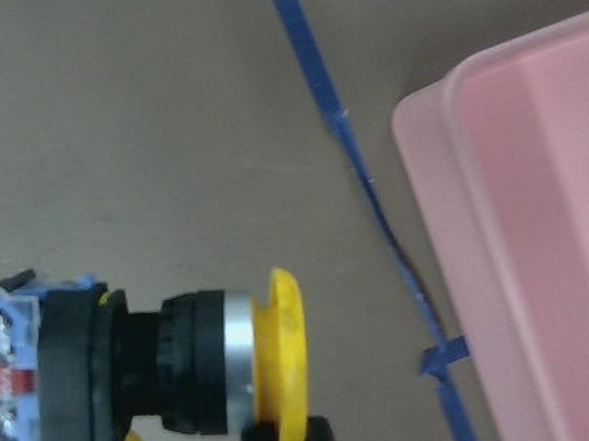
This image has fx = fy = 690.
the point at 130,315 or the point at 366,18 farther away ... The point at 366,18
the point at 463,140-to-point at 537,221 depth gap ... 10.2 cm
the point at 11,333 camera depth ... 13.4 cm
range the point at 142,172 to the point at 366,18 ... 11.5 cm
